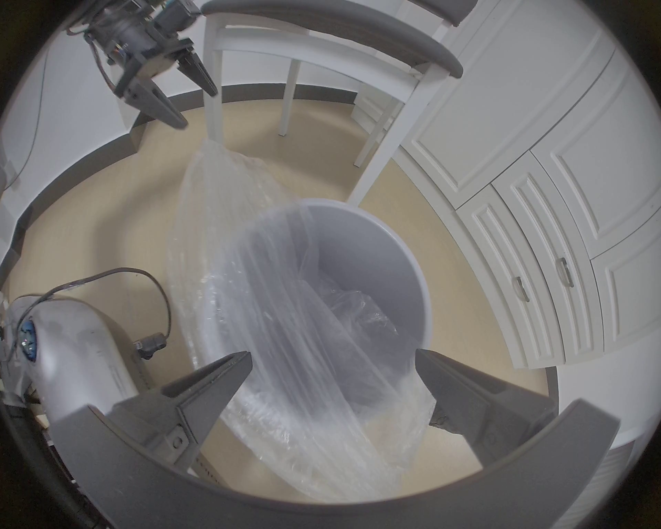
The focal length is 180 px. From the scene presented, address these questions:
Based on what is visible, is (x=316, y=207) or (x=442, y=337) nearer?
(x=316, y=207)

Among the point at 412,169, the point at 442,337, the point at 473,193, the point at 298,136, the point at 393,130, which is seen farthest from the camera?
the point at 412,169

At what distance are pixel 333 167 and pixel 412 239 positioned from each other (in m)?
0.38

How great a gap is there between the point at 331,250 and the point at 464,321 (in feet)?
1.87

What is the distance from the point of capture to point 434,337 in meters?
0.46

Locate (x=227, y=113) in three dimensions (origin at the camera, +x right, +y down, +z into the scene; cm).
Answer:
(-46.4, -67.7, 58.0)

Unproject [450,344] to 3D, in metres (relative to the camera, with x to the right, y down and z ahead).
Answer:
(0.370, 0.248, 0.464)

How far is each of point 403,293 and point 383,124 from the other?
1.849ft

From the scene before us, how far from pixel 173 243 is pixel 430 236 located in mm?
809

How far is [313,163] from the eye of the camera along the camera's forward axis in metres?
0.58

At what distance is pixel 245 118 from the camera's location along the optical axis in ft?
1.94

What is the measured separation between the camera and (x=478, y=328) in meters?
0.53

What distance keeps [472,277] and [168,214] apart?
3.489 ft

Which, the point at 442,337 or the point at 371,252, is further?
the point at 442,337

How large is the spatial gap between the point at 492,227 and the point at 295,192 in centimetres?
70.4

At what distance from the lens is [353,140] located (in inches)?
28.92

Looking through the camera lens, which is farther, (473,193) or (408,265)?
(473,193)

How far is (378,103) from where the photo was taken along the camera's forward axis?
2.209 feet

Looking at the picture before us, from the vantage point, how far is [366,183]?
31.0 centimetres

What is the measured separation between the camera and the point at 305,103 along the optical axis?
2.582 feet

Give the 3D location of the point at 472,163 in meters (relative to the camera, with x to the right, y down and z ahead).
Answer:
(0.508, -0.365, 0.482)

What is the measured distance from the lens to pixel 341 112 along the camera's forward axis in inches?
33.45

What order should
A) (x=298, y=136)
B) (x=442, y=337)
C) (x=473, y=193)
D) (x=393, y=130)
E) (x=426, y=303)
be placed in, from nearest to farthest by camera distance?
(x=426, y=303) < (x=393, y=130) < (x=442, y=337) < (x=473, y=193) < (x=298, y=136)
